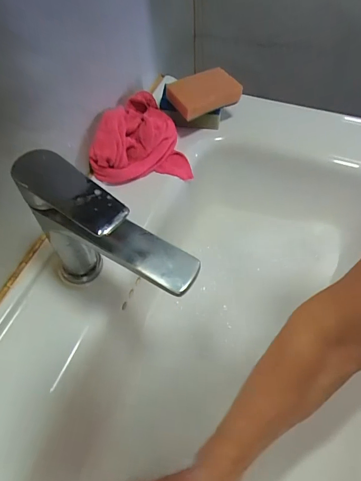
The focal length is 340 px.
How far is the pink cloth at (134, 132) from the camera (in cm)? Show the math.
Opposite edges: (89, 164), (190, 165)
True size ~ 14.8 cm
Size in the image = sqrt((190 - 89)**2 + (165 - 164)**2) = 101 px
Distance from the camera = focal length * true size / size in the image = 340 * 14.8 / 101 = 49.8 cm
